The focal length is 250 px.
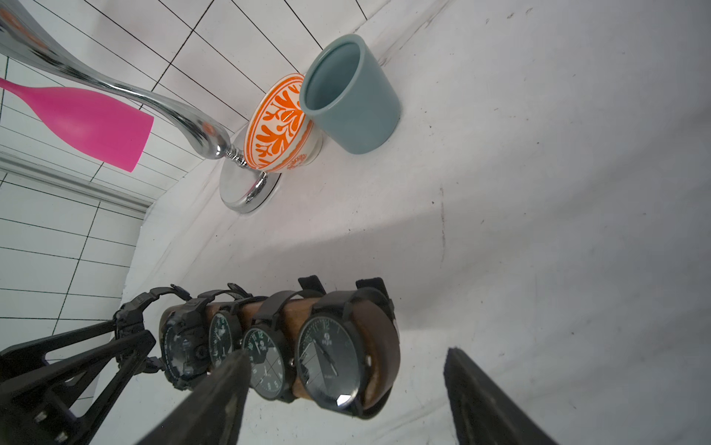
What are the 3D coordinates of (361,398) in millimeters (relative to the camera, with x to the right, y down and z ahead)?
(8, 75, 113)

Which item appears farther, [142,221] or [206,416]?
[142,221]

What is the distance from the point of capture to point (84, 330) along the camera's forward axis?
0.221 meters

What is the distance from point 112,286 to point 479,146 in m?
0.925

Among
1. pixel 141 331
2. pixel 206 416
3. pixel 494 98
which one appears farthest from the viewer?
pixel 141 331

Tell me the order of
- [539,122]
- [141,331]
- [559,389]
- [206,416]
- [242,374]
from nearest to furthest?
[206,416]
[242,374]
[559,389]
[539,122]
[141,331]

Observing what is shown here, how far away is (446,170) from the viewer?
20.8 cm

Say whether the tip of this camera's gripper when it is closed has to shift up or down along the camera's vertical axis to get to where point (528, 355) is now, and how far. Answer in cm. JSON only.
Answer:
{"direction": "down", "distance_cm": 2.1}

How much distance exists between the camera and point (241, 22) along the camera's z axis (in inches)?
14.27

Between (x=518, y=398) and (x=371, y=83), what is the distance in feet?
0.743

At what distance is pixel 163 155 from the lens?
0.604 m

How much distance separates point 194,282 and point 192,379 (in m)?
0.277

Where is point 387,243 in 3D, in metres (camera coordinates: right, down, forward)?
(0.037, 0.017, 0.222)

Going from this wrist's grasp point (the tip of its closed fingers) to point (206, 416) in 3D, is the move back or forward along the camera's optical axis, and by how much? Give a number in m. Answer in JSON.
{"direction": "back", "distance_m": 0.029}

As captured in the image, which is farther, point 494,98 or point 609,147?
point 494,98

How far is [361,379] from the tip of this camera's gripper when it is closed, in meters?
0.022

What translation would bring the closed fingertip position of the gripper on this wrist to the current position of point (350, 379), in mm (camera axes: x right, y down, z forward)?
(2, 16, 18)

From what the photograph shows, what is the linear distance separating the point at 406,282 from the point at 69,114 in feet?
1.390

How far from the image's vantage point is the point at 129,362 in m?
0.207

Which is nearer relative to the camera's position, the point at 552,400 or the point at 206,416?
the point at 206,416

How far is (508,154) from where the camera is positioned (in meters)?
0.182

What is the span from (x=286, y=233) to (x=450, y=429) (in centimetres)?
23.8

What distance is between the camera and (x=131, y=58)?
40.3 cm

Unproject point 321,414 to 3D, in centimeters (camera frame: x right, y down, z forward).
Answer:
(-2.0, 15.3, 21.2)

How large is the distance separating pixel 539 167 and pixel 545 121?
0.109ft

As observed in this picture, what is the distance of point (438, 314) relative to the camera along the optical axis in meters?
0.179

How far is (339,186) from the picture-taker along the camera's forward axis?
0.280 m
